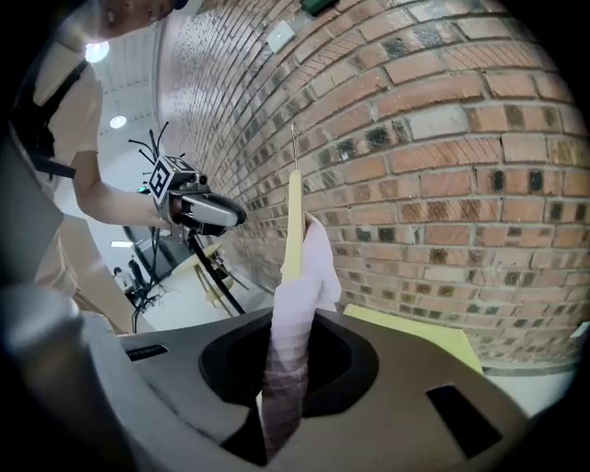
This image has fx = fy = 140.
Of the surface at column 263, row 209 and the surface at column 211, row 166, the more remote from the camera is the surface at column 211, row 166.
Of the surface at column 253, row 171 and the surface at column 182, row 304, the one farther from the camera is the surface at column 182, row 304.
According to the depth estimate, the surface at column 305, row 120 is 29 cm from the camera.
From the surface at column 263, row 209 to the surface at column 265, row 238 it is 20 cm.
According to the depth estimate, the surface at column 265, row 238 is 78 cm from the camera.
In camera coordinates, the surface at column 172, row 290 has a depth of 284 cm.
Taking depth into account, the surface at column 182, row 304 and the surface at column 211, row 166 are 273 cm apart.
